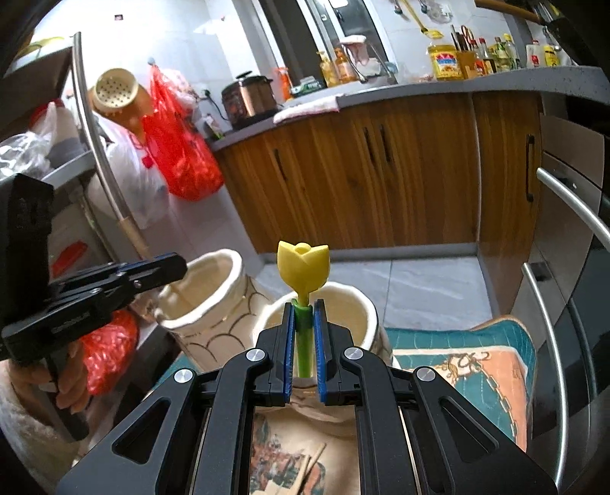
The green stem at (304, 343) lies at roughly 5 inches from the camera.
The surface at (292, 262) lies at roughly 4 inches from the camera.
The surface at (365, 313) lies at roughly 5 inches from the camera.
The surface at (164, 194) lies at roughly 28 inches from the camera.
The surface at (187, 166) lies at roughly 32 inches from the camera.
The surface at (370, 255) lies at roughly 44 inches from the camera.
